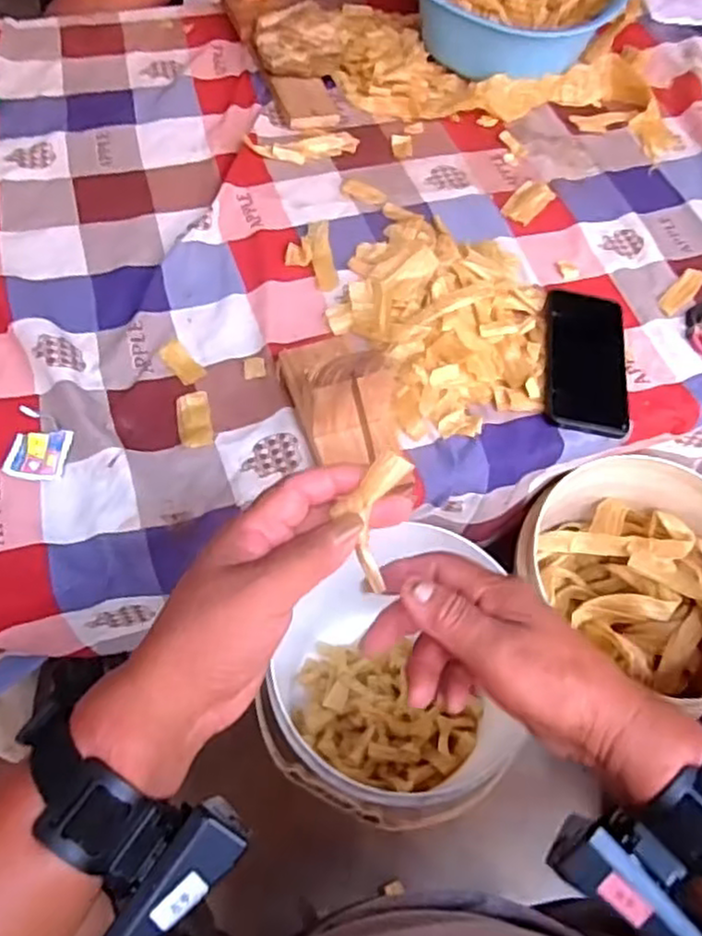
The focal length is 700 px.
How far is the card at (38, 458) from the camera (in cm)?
58.4
